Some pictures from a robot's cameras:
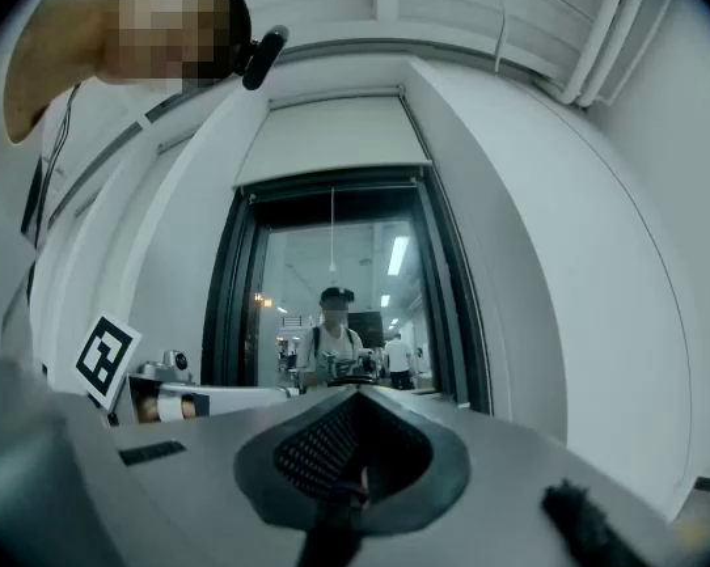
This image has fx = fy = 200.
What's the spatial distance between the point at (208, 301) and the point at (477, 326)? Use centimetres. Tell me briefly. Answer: ~75.1 centimeters
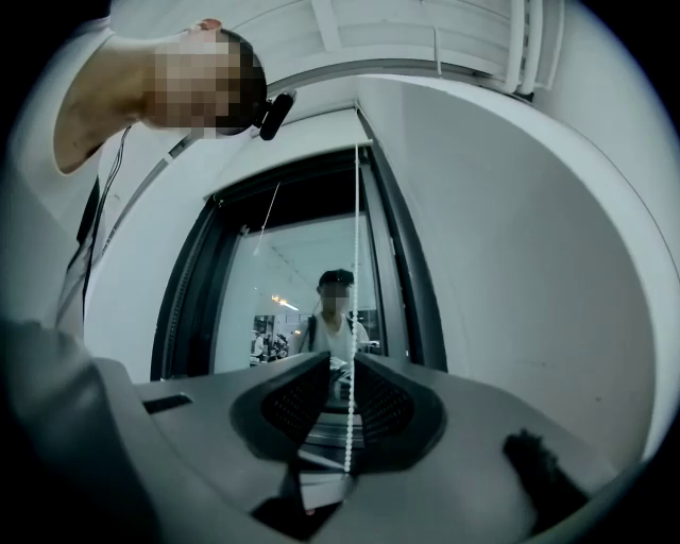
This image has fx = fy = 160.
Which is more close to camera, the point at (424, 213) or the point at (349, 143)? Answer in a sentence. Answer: The point at (424, 213) is closer.
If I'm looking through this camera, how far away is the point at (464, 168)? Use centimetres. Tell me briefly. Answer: Close to 11.2 centimeters.
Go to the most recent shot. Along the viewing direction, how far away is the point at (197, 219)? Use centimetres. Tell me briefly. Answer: 52.7 centimeters.
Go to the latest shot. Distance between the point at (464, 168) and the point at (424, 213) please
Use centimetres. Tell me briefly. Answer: About 12.6 centimeters, straight-line.
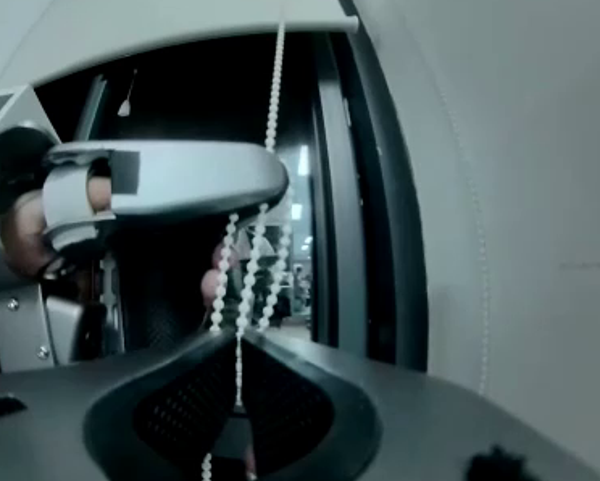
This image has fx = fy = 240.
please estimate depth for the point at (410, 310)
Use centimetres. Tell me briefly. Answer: Around 22.9 centimeters.
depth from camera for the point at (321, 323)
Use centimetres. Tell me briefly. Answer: Depth: 30.4 centimeters.
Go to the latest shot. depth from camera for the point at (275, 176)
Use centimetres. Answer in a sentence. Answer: It's roughly 10.6 centimeters from the lens.
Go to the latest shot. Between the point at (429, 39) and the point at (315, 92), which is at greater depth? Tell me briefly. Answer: Looks like the point at (315, 92).
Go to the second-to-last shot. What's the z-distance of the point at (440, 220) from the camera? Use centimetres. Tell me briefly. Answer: Roughly 18.8 centimeters from the viewpoint.
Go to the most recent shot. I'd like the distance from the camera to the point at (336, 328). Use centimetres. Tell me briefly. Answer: 26.9 centimeters from the camera.
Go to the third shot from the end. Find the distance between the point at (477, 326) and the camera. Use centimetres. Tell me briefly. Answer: Somewhere near 43.7 centimeters.
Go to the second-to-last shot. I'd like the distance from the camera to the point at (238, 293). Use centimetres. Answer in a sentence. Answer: That's 60.5 centimeters.
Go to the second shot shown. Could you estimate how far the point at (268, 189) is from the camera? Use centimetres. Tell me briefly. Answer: 54.4 centimeters from the camera.
